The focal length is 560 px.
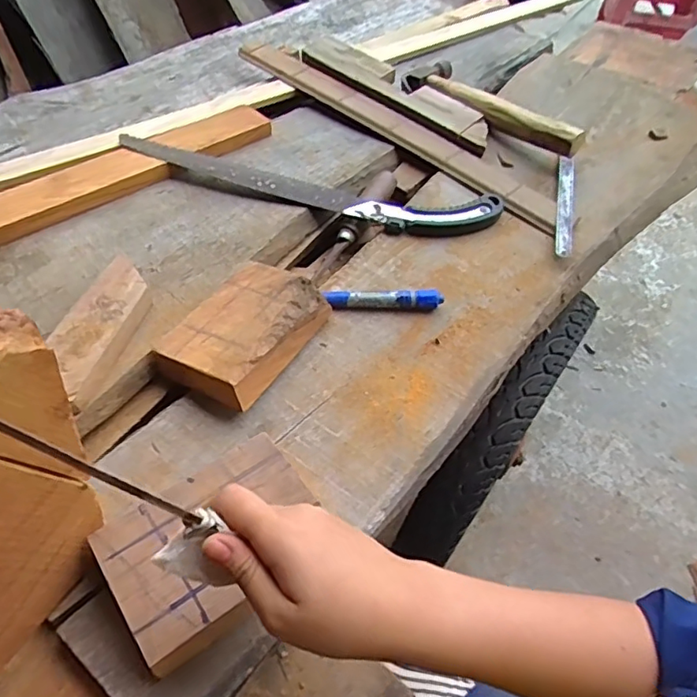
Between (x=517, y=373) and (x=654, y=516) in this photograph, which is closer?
(x=517, y=373)

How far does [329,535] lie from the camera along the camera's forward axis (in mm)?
314

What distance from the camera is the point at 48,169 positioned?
0.69 metres

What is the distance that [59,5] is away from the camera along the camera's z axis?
1.24m

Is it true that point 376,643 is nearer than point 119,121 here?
Yes

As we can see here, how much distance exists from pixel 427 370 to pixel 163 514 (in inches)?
11.25

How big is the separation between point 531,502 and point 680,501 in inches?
12.87

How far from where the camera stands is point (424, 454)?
1.691 ft

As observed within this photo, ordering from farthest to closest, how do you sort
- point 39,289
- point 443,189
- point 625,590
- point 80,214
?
point 625,590, point 443,189, point 80,214, point 39,289

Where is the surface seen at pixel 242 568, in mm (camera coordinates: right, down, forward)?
(-57, 118, 301)

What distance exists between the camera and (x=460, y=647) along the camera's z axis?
31.3 cm

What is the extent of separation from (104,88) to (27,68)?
57.9cm

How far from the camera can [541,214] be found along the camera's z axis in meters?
0.72

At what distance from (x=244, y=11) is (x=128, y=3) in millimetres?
348

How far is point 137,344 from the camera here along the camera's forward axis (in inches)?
21.43

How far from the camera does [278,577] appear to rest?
298 mm

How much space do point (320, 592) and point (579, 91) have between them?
884 millimetres

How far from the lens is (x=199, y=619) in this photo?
38.1 cm

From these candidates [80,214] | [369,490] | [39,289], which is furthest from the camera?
[80,214]

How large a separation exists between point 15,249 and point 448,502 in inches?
23.32

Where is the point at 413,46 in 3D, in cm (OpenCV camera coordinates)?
(11.3, -52.4, 97.5)

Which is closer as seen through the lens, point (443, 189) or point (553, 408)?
point (443, 189)

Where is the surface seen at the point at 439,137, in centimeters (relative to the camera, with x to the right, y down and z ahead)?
(12.7, -29.4, 78.3)
